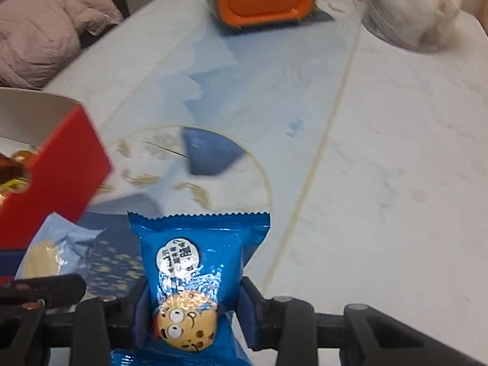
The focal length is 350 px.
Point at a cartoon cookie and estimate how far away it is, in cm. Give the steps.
Position in the image: (188, 316)
Opposite edges: (156, 314), (216, 326)
Size in the image = √((216 - 156)² + (326 - 314)²) = 61 px
Physical size ≈ 2.3 cm
Distance = focal length × physical size / size in the image = 350 × 2.3 / 61 = 13.2 cm
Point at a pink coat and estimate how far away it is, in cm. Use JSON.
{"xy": [24, 39], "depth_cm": 89.1}
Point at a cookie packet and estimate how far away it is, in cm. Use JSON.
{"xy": [196, 259], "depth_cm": 13.6}
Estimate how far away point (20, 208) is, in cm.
29.7
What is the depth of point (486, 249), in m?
0.28
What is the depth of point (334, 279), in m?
0.31
